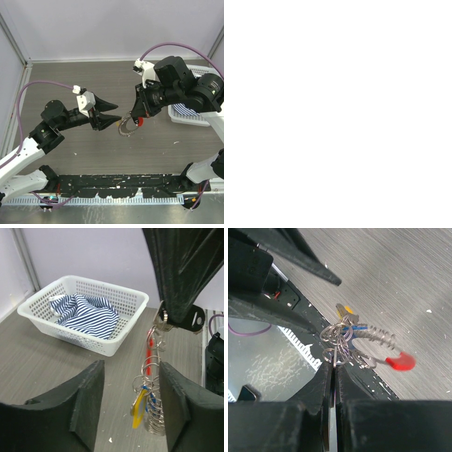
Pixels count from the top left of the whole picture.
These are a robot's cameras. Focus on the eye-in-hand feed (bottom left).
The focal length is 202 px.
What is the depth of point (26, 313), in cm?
61.8
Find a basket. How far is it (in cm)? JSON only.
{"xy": [81, 340], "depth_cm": 57.2}
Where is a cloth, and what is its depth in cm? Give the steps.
Pixel: (86, 314)
Edges: (49, 301), (116, 322)
Size in the image = √((116 − 49)² + (322 − 301)²) = 70 px
Physical size ≈ 24.5 cm
Distance from the camera = focal length × physical size ÷ size in the image = 202 × 24.5 ÷ 70 = 70.7 cm
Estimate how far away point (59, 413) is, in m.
0.061
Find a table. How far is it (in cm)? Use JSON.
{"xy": [20, 363], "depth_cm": 58.5}
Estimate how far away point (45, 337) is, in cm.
66.3
